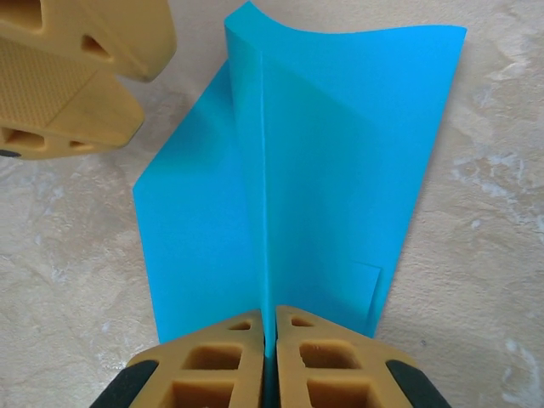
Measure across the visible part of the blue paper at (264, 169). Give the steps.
Actual size ≈ 9.5 cm
Opposite edges: (168, 141), (410, 214)
Size in pixels = sqrt((410 - 168)^2 + (214 - 141)^2) = 253 px
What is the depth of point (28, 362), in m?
0.109
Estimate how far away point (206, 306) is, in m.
0.103
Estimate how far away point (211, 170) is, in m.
0.126
